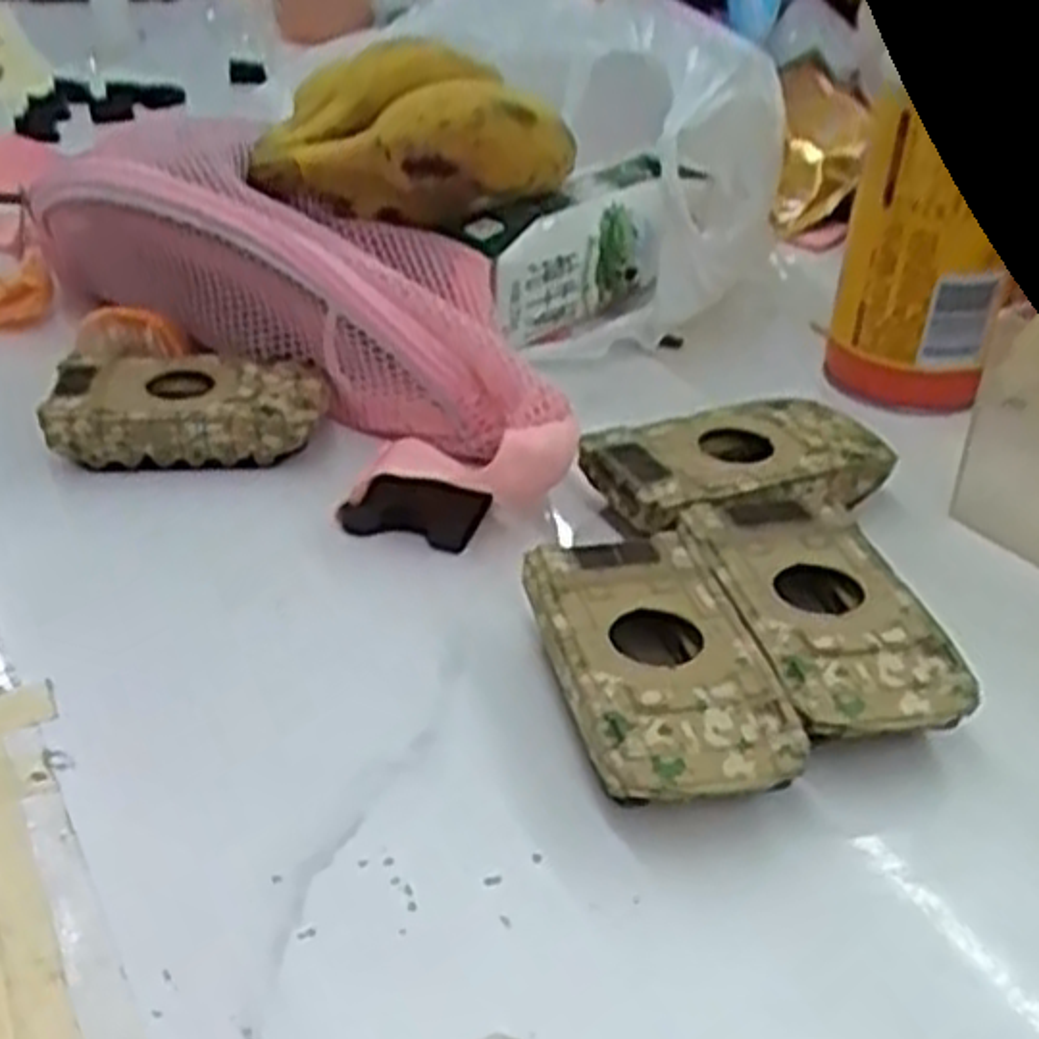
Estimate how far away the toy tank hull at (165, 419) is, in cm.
46.4
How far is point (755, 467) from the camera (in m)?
0.410
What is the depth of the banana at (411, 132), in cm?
49.7
